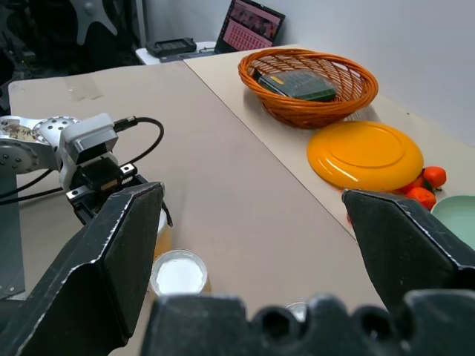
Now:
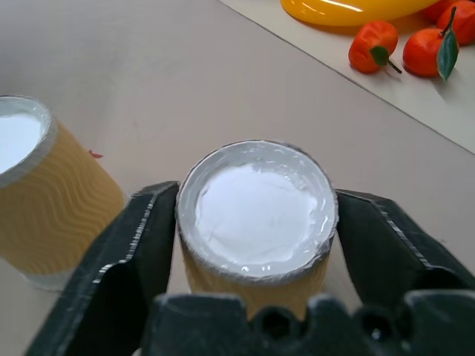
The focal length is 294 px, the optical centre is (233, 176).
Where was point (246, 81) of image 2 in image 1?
[281, 218]
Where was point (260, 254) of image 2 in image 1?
out of view
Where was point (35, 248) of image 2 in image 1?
hidden
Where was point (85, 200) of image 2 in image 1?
hidden
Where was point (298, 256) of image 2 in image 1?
out of view
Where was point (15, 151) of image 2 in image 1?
[189, 284]
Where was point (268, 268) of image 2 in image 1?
out of view
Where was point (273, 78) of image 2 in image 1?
[298, 219]
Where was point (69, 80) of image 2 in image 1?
[166, 196]
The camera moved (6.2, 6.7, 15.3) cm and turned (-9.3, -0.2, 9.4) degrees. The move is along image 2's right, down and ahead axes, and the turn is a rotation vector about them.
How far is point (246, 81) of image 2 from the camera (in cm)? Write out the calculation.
Match in image 1: (281, 218)
Lens distortion: small
Without the rotation = (281, 218) rotated by (9.3, 0.2, -9.4) degrees = (284, 162)
Disparity in y = 162 - 81 = 81 px
Pixels from centre = 162 - 176 = -14 px
Depth = (focal length · move down - pixels from centre · move ahead) / disparity = (294 · 6.7 - (-14) · 15.3) / 81 = (1969.8 - (-214.2)) / 81 = 2184 / 81 = 27.0 cm
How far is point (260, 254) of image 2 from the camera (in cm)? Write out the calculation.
Match in image 1: out of view, so can't triangulate
Depth by eye ≈ 8.2 cm
